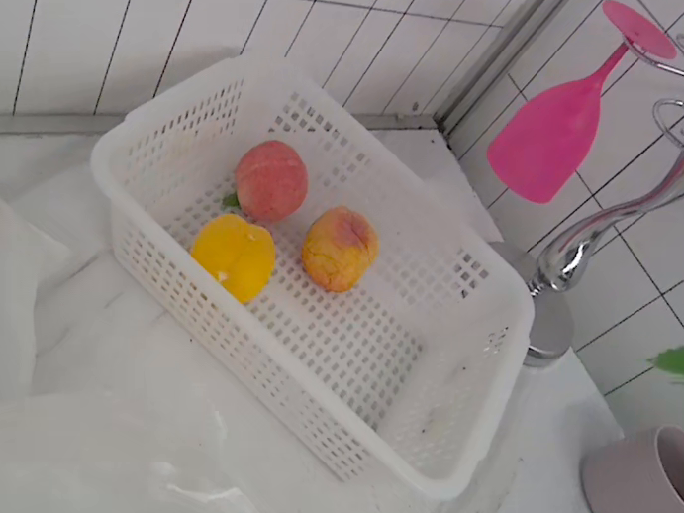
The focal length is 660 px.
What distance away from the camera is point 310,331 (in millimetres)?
605

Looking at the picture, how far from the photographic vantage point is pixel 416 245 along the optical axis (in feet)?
2.14

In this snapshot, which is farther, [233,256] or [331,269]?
[331,269]

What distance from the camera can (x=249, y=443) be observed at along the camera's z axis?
1.683ft

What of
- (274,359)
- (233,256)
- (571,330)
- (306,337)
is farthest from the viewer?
(571,330)

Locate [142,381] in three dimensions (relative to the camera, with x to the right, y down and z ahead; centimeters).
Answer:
(-15.2, 8.9, 48.9)

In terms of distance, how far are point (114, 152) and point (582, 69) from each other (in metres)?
0.58

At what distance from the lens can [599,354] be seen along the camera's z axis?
2.759ft

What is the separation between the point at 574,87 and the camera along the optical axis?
25.27 inches

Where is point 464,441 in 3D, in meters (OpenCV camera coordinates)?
(0.087, 0.127, 0.499)

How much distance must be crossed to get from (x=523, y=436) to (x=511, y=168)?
0.25 meters

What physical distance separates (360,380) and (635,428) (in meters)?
0.39

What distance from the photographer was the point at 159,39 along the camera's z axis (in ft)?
1.98

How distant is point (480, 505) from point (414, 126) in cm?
49.0

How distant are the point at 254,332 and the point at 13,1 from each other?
311mm

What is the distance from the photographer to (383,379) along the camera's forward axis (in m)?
0.62

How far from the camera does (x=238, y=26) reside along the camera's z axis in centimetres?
64.2

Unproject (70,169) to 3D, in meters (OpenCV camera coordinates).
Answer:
(-0.237, -0.070, 0.560)

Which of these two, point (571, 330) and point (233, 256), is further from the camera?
point (571, 330)

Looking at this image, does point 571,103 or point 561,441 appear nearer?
point 571,103

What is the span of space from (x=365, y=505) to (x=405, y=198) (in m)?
0.26

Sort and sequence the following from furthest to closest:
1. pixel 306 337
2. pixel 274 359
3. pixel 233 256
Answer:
pixel 306 337 > pixel 233 256 > pixel 274 359

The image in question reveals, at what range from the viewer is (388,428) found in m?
0.58
